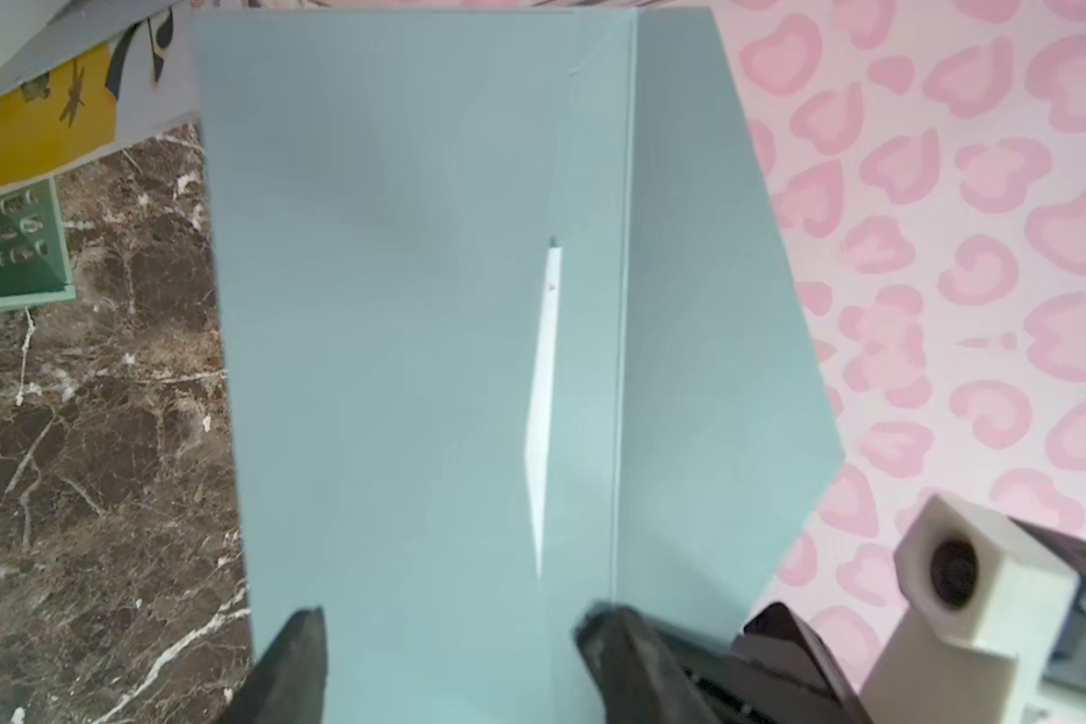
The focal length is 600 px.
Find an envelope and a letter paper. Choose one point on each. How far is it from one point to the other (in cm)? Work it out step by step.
Envelope: at (420, 370), depth: about 15.6 cm
Letter paper: at (544, 407), depth: about 16.0 cm
Difference across the image: about 3.4 cm
Depth difference = 16.0 - 15.6 = 0.4 cm
Distance = sqrt(difference across the image^2 + depth difference^2) = sqrt(3.4^2 + 0.4^2) = 3.4 cm
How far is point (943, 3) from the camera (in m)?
0.530
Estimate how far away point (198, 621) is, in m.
0.440
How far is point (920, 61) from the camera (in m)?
0.540
